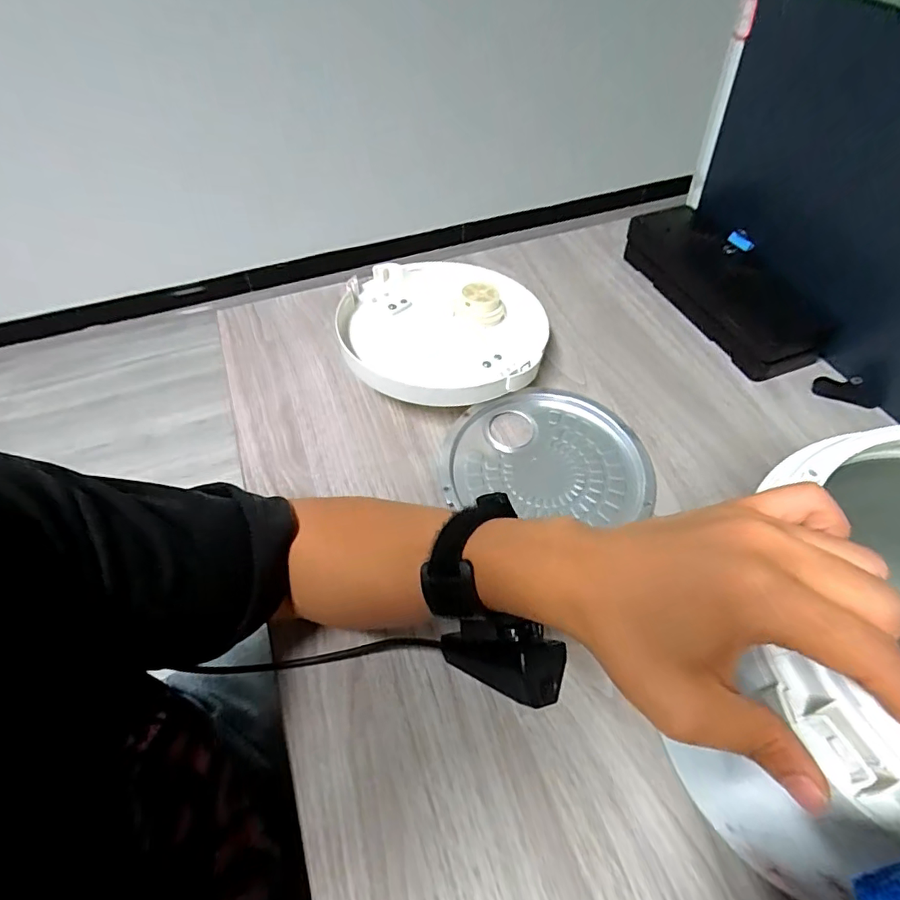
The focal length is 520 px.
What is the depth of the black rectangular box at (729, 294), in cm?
58.0
